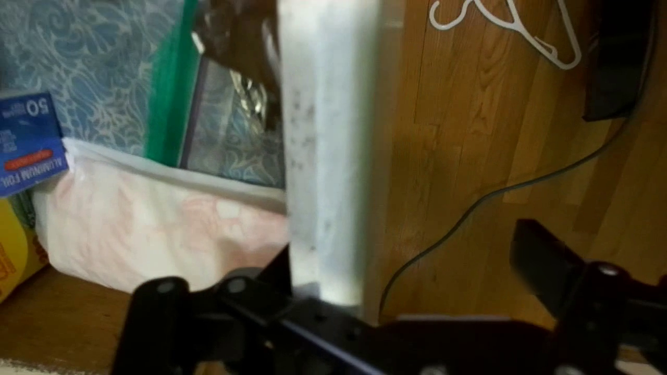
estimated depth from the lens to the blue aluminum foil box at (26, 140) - 19.0 cm
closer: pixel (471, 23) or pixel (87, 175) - pixel (87, 175)
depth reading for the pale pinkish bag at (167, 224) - 19.5 cm
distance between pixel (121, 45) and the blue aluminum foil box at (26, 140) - 6.9 cm
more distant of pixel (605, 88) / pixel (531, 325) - pixel (605, 88)
